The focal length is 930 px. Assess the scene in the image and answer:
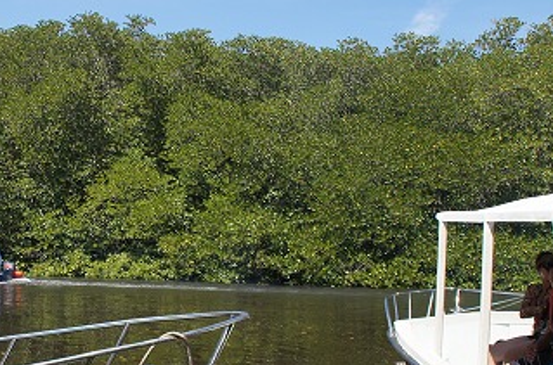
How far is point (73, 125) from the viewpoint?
136ft

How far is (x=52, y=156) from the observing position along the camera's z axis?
4103cm

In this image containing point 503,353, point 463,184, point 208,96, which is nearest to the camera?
point 503,353

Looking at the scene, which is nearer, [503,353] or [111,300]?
[503,353]

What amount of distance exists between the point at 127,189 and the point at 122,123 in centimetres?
400

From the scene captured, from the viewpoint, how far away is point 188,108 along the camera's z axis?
4168 centimetres

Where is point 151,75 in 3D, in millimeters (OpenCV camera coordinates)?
(-5898, -5067, 44220)

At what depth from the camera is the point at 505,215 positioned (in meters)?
8.34

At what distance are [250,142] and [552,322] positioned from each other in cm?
3048

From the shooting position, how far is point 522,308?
31.9ft

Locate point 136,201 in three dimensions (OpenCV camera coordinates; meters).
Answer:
(-5.90, 0.78, 38.97)

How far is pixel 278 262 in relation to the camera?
35406 mm

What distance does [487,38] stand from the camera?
59591 millimetres

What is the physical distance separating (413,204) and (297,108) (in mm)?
9005

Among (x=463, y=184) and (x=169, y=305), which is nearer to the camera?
(x=169, y=305)

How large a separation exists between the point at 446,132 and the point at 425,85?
154 inches

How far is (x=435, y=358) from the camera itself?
10.3 metres

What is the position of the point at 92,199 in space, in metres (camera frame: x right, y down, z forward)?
(-7.77, 0.70, 39.07)

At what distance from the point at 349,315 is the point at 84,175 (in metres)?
20.7

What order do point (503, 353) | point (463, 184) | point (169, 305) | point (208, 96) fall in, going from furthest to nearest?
point (208, 96) → point (463, 184) → point (169, 305) → point (503, 353)

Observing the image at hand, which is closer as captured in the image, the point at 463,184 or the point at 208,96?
the point at 463,184

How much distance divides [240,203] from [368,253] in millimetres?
5503

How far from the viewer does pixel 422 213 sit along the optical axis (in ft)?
119
